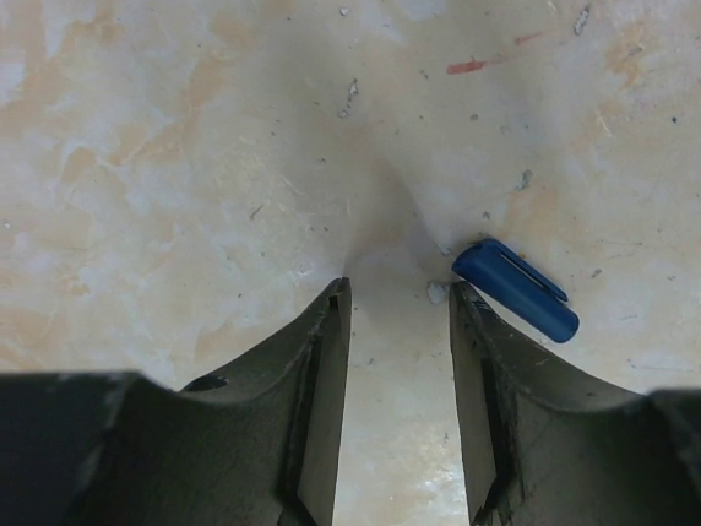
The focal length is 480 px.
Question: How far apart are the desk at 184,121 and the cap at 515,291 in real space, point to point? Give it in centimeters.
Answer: 10.7 centimeters

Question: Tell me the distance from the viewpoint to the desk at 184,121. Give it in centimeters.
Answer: 13.6 centimeters

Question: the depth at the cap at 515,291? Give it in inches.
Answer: 5.4 inches

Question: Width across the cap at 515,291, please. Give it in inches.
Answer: 0.6 inches

